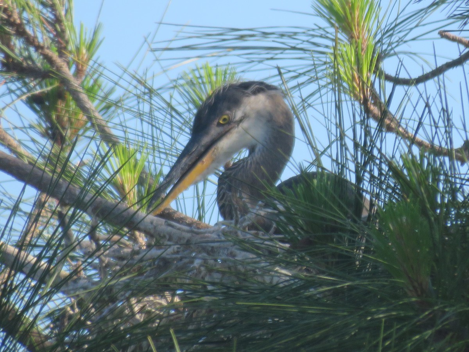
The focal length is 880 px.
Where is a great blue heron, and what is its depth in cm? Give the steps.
Position in the image: (230, 136)
Endpoints: (155, 213), (282, 95)
Size in the image = √((282 − 155)² + (213 − 95)²) = 173 px
Real size ≈ 25.5 cm
Depth = focal length × real size ÷ size in the image = 880 × 25.5 ÷ 173 = 129.7 cm
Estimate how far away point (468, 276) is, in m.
0.714
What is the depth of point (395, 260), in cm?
67.9
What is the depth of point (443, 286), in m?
0.701
